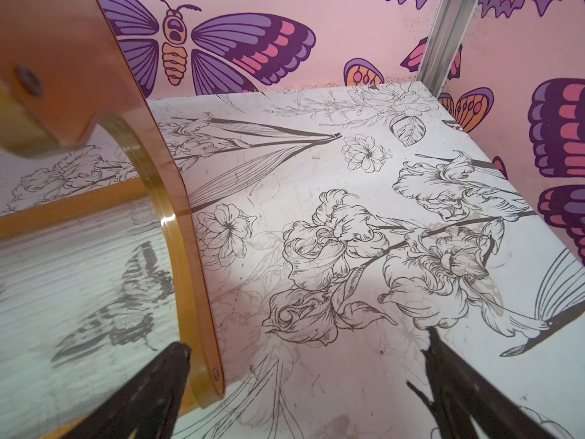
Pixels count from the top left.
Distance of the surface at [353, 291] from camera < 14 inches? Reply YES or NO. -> YES
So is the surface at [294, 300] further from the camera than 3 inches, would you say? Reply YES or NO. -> YES
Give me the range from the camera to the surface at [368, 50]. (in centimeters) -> Looks like 38.2 centimeters.
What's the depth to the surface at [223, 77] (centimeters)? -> Somewhere near 39.2 centimeters.
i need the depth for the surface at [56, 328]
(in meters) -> It's about 0.182 meters away.
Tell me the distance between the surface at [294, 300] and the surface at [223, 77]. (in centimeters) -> roughly 35.4 centimeters
